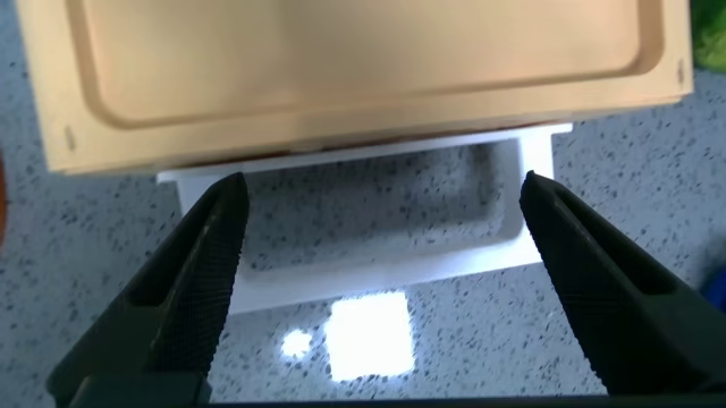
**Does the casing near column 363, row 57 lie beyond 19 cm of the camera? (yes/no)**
no

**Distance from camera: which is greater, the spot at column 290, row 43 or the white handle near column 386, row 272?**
the white handle near column 386, row 272

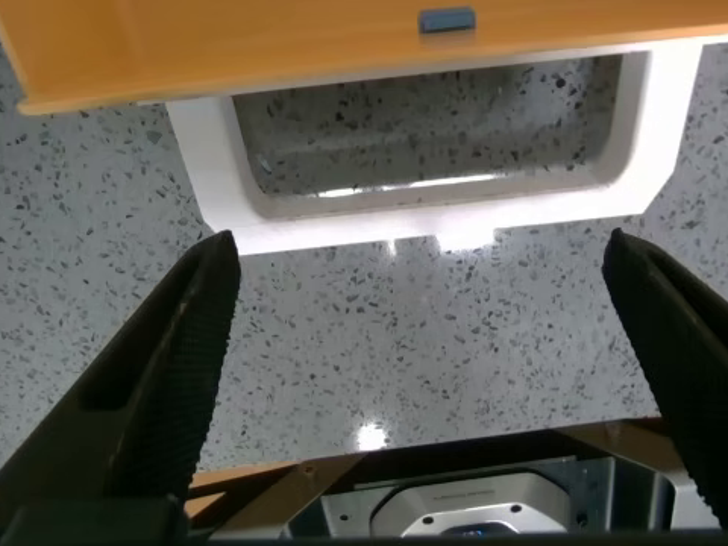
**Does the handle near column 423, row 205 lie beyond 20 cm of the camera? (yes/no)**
no

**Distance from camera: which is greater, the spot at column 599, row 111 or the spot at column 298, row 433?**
the spot at column 298, row 433

